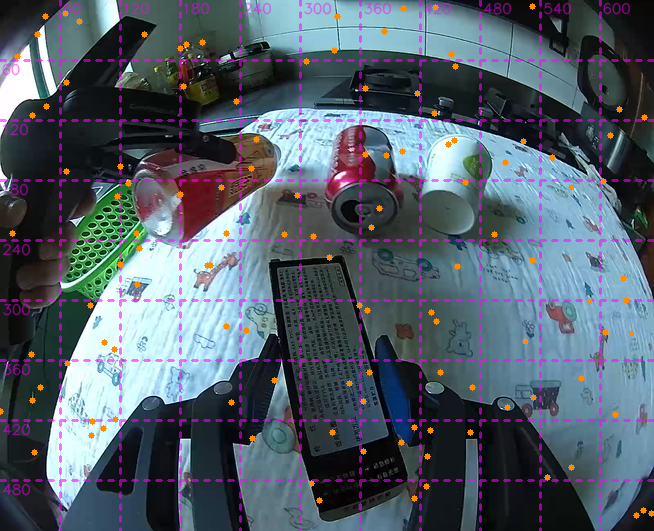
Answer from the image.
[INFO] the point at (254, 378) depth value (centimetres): 8
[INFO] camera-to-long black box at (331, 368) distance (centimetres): 10
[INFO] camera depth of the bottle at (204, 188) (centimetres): 14
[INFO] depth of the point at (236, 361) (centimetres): 16
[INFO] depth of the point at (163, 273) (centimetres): 21
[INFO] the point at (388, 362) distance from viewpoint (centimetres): 9
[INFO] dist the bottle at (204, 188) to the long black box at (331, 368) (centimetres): 13
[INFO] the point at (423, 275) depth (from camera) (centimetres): 19
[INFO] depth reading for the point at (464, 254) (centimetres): 20
